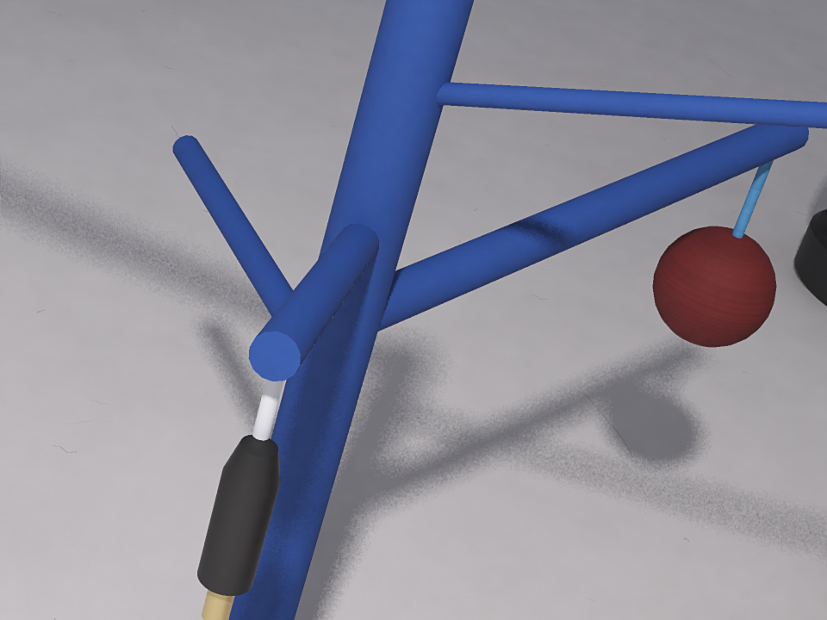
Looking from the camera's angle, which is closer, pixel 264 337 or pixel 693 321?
pixel 264 337

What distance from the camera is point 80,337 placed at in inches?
25.69

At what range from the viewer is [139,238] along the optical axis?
748 millimetres

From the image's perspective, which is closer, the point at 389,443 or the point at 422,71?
the point at 422,71

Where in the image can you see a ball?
[714,287]

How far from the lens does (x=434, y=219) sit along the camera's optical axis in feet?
2.845

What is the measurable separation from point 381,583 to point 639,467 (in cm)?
17.2

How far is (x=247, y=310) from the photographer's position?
2.339ft

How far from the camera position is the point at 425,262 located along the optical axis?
14.85 inches

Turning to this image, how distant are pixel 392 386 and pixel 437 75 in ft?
1.213

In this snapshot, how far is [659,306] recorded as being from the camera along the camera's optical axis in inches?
19.24

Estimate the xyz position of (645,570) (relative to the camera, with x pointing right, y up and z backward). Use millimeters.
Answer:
(95, -106, -610)

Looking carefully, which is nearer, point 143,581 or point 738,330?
point 738,330

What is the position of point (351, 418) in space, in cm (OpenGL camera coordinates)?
(-1.6, -2.7, -37.2)

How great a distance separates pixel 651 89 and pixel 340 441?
89.4 cm

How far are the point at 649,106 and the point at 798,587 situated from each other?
0.375m

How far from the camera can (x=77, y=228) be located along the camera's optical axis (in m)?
0.740

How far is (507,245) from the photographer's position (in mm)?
390
